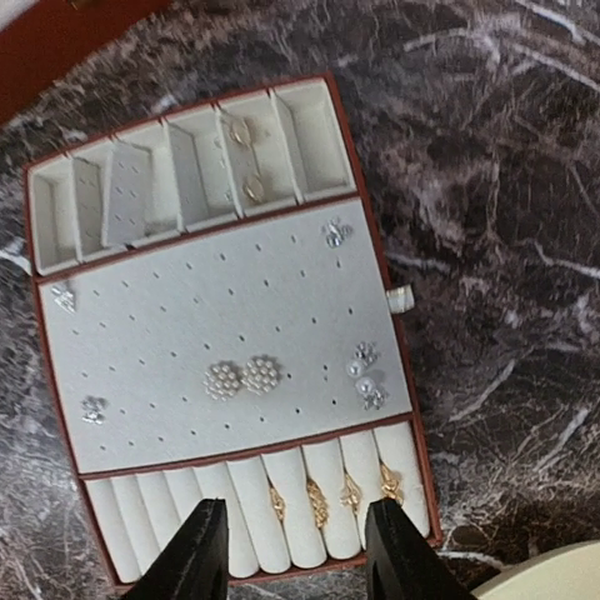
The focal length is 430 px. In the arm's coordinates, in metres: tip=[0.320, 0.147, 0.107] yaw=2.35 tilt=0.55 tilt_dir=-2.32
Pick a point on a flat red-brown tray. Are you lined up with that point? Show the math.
Flat red-brown tray: pixel (183, 300)
Going straight down, the gripper lands at: (302, 449)
Gap right in the image ≈ -0.048 m
Gap up in the image ≈ 0.059 m
Image right, in the arm's axes = (cos(yaw), sin(yaw)) = (cos(2.35), sin(2.35)) = (-0.703, 0.711)
Image up, in the arm's axes = (-sin(yaw), cos(yaw)) = (-0.711, -0.703)
Move = gap right × image right + gap up × image up = -0.048 × (-0.703, 0.711) + 0.059 × (-0.711, -0.703) = (-0.008, -0.076) m
Goal = tip + move = (0.320, 0.147) + (-0.008, -0.076) = (0.312, 0.071) m
Distance to move = √((-0.008)² + (-0.076)²) = 0.076 m
Lined up (within 0.02 m)? 0.076 ≥ 0.02, so no
